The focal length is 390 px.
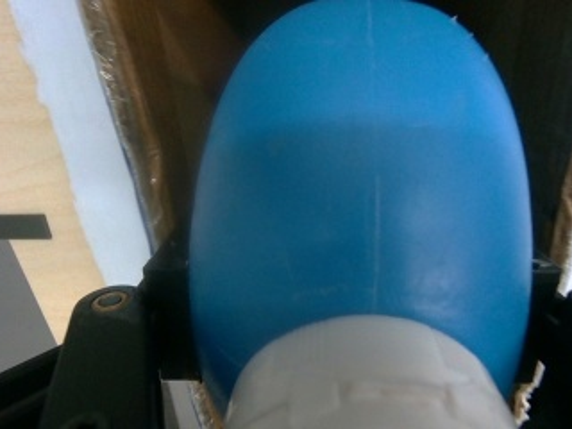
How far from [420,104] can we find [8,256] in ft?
4.307

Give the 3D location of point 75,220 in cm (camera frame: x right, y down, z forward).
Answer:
(-16.4, 0.5, 30.5)

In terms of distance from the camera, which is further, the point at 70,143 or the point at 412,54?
the point at 70,143

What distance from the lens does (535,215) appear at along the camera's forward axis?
76 millimetres

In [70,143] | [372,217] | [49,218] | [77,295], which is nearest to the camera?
[372,217]

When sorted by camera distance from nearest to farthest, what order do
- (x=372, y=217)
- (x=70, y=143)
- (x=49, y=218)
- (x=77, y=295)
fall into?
(x=372, y=217) < (x=70, y=143) < (x=49, y=218) < (x=77, y=295)

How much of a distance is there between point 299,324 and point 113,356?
0.098 ft

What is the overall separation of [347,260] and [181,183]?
42 mm

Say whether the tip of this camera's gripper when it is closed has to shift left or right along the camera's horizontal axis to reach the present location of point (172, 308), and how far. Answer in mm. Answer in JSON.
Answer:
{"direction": "left", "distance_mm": 35}

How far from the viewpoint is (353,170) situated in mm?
64

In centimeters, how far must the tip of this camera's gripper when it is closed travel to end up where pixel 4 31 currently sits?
26.5

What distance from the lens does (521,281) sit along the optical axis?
0.231 feet

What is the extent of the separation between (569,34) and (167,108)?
0.295 feet

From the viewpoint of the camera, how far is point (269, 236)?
0.220 feet

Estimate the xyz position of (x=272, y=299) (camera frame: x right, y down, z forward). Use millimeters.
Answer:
(-2, 15, 67)

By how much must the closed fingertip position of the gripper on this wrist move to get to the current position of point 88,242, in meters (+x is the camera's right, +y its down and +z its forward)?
(-0.165, 0.014, 0.191)

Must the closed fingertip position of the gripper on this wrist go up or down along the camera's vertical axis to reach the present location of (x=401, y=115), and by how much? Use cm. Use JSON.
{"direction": "up", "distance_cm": 2.4}

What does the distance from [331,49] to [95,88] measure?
9.03 inches

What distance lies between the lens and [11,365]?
1257 mm

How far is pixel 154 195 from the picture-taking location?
0.268 ft

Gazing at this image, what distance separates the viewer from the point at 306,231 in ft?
0.214

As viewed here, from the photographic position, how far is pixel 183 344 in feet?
0.272

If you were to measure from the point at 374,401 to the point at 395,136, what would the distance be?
41 millimetres

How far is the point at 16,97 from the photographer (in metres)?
0.267

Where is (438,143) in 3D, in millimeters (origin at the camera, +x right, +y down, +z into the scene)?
(26, -12, 65)

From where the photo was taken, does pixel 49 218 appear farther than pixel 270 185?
Yes

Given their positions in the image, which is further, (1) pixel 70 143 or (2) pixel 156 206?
(1) pixel 70 143
